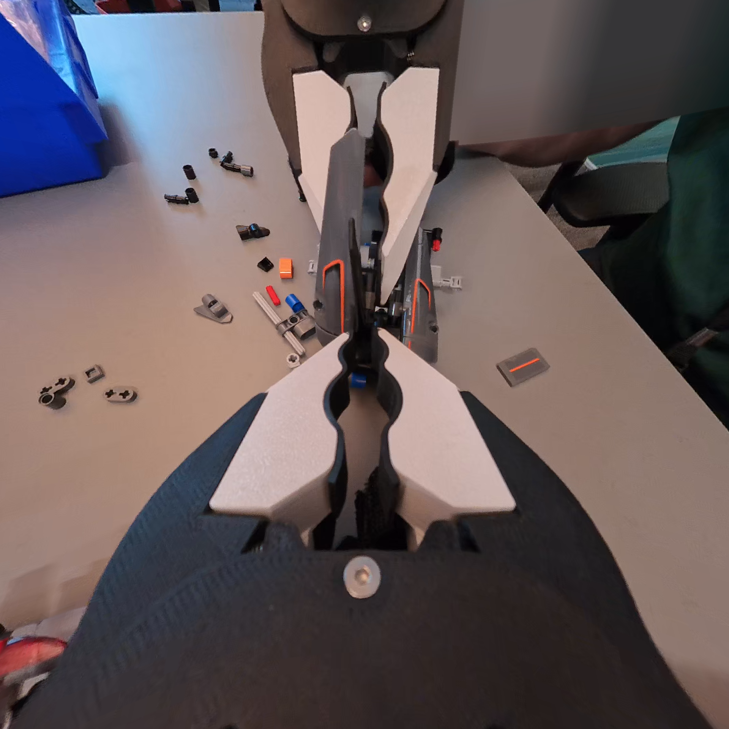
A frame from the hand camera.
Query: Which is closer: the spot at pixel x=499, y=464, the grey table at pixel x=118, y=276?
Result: The spot at pixel x=499, y=464, by the look of it.
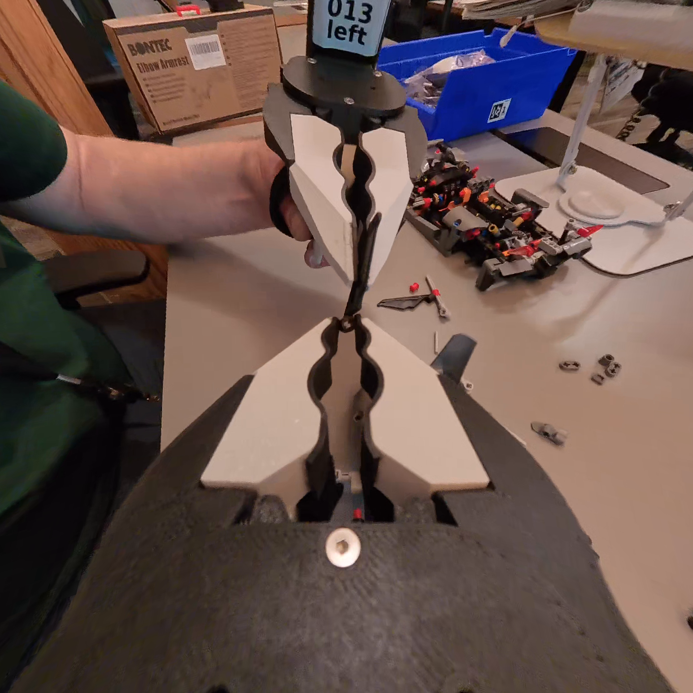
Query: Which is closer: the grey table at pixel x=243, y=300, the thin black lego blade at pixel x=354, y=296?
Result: The thin black lego blade, by the look of it.
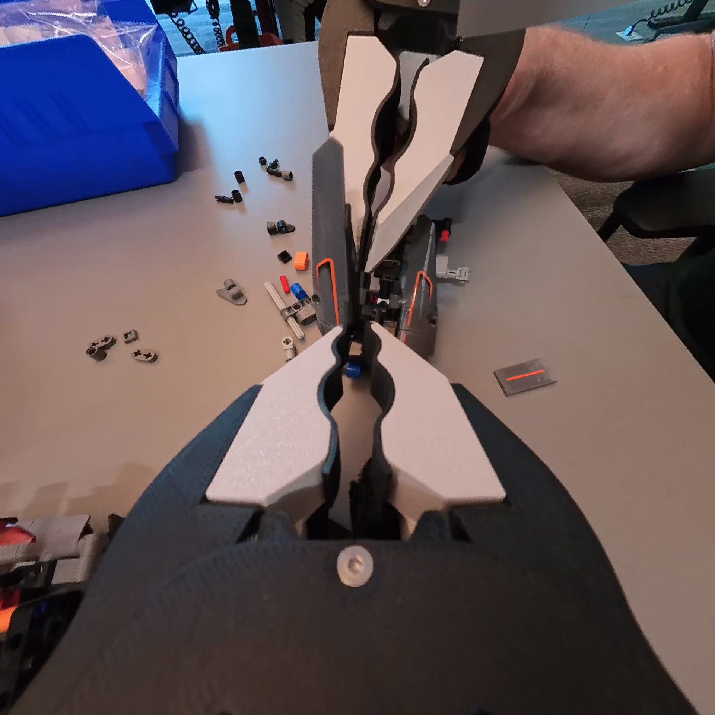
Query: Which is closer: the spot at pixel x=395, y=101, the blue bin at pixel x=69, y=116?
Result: The spot at pixel x=395, y=101, by the look of it.
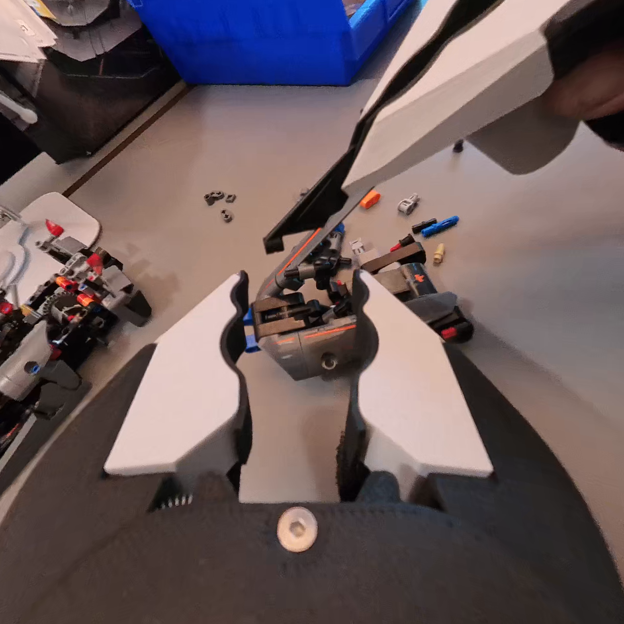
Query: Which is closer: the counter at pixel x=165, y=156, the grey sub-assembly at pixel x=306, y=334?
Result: The grey sub-assembly, by the look of it.
